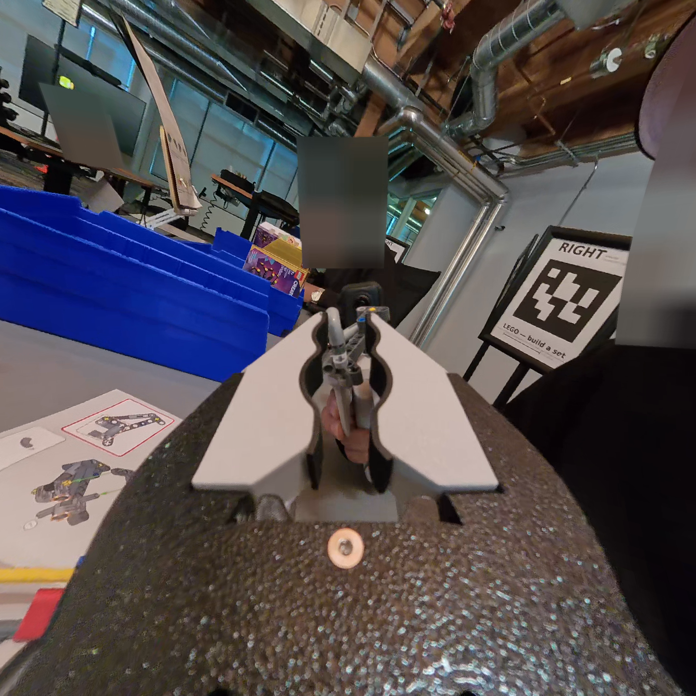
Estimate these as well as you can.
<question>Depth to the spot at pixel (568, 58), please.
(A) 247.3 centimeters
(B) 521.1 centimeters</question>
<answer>(A)</answer>
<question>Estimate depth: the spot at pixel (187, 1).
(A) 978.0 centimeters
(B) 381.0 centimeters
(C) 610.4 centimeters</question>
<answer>(B)</answer>
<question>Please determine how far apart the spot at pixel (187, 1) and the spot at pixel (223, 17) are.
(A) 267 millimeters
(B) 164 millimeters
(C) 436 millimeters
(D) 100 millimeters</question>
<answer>(C)</answer>
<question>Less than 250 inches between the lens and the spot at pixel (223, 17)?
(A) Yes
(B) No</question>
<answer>(A)</answer>
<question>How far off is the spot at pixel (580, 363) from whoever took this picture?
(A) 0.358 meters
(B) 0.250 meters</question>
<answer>(A)</answer>
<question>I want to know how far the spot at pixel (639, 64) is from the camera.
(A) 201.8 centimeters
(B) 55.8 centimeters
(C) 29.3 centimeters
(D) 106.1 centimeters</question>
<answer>(A)</answer>
